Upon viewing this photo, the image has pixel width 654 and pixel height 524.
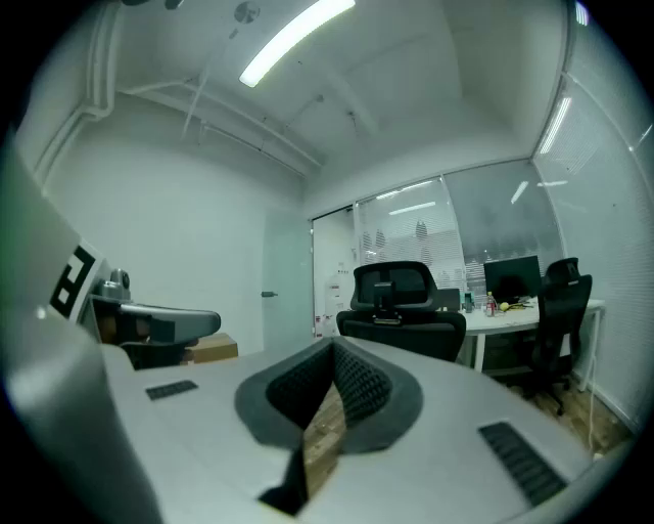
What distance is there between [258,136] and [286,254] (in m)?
2.085

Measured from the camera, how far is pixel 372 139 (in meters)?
2.224

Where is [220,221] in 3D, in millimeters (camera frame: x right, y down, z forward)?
(-1476, -522, 1777)

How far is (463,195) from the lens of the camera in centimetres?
141.2

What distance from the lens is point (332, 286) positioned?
3387mm

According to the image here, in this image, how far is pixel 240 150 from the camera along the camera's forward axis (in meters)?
2.047

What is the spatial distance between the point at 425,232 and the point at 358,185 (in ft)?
4.217

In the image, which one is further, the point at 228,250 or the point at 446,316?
the point at 228,250

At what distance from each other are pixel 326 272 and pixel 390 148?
2.671 metres

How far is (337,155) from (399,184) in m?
1.506

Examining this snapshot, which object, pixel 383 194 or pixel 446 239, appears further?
pixel 383 194

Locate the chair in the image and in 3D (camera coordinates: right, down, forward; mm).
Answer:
(401, 293), at (247, 114, 508)

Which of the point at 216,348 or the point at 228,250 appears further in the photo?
the point at 228,250

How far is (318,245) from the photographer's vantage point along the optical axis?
299.8 cm

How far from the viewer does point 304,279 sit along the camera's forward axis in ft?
8.587

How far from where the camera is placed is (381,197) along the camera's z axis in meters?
2.090

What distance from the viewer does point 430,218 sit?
1.664 metres

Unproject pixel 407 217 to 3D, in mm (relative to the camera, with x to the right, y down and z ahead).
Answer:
(994, -560, 1849)
